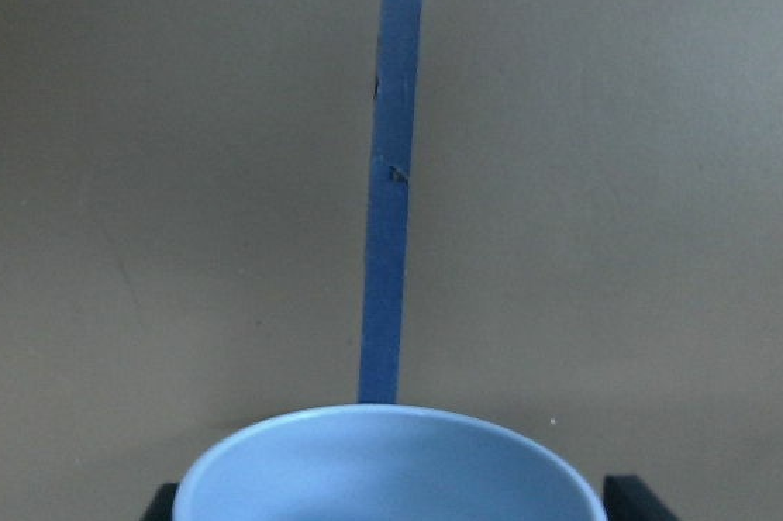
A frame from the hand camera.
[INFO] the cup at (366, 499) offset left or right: 0.007 meters to the left
